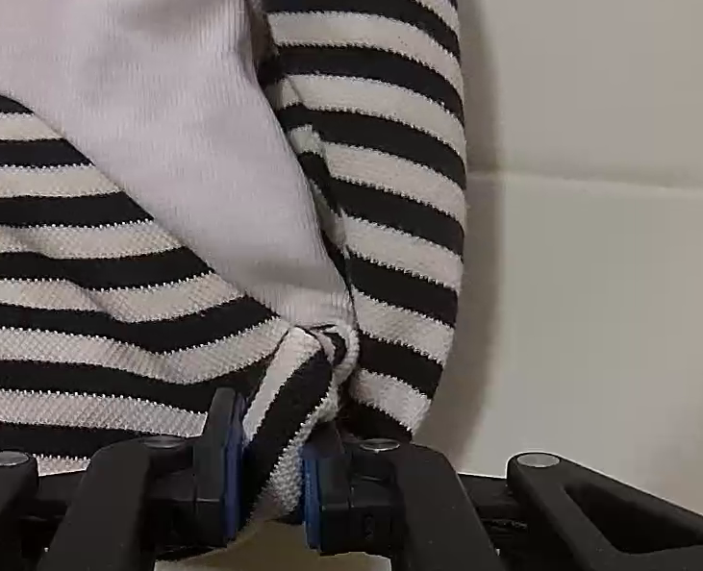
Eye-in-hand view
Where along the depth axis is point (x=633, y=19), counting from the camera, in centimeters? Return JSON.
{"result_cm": 24.0}

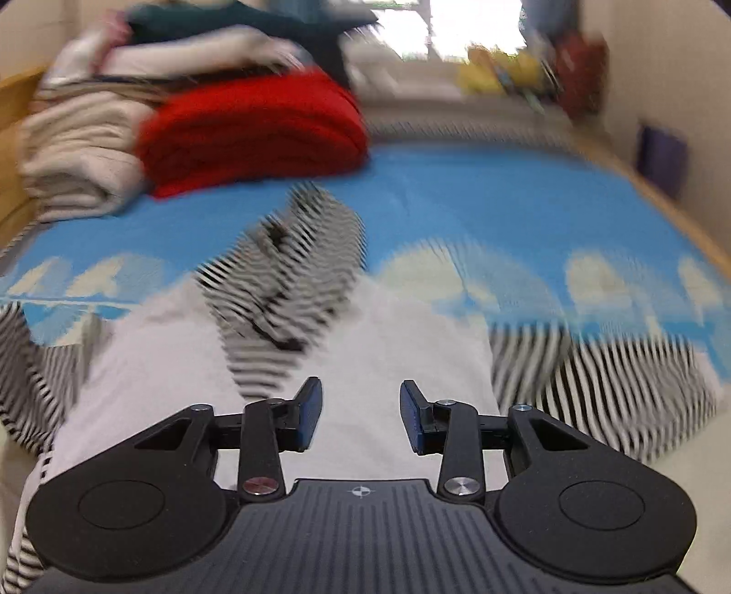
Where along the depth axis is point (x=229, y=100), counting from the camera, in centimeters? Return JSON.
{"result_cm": 62.5}

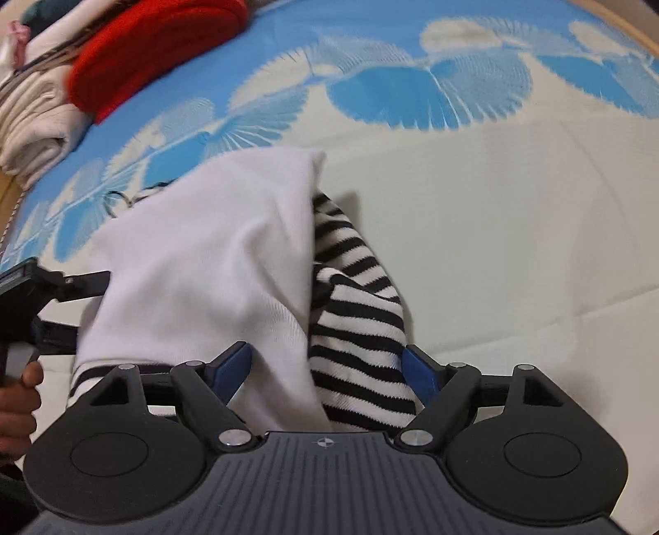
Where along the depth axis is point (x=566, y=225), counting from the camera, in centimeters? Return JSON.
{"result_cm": 17.9}

